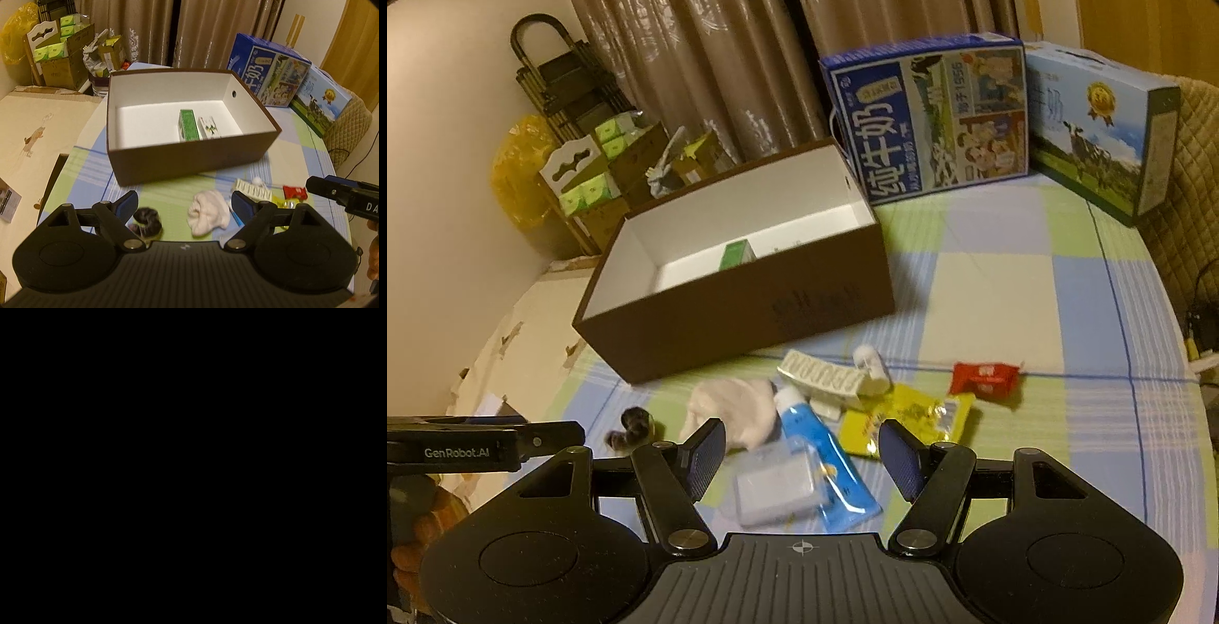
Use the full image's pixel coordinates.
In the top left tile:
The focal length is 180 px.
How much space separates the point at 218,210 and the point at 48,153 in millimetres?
766

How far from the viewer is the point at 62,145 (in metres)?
0.669

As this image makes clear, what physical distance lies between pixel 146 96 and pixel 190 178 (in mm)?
255

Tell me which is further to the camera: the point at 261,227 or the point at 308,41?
the point at 308,41

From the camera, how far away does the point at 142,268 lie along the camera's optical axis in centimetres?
4.7

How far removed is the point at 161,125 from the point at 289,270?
431 millimetres

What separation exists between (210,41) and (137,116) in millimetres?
1210

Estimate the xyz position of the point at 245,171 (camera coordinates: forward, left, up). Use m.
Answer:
(0.402, -0.142, -0.049)

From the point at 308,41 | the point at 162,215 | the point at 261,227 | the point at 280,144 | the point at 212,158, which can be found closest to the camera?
the point at 261,227

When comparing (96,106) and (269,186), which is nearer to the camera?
(269,186)

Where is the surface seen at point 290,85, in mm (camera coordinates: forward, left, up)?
(517, -375, 232)

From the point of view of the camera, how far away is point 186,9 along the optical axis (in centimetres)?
106.2

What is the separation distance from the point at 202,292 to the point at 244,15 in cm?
155.3

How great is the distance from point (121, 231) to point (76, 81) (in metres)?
1.204

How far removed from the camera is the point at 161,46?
4.344 feet

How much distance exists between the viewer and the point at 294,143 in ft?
1.633

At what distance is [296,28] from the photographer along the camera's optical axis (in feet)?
2.249

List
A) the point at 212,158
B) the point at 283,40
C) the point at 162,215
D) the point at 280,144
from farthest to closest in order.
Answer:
the point at 283,40 > the point at 280,144 > the point at 212,158 > the point at 162,215

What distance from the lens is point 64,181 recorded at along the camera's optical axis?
310mm

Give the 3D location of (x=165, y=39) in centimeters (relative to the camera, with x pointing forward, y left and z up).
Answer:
(127.6, 16.6, 93.5)

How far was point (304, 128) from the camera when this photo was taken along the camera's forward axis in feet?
1.832

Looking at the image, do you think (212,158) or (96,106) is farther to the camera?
(96,106)

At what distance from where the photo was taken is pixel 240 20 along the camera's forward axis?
1.092m
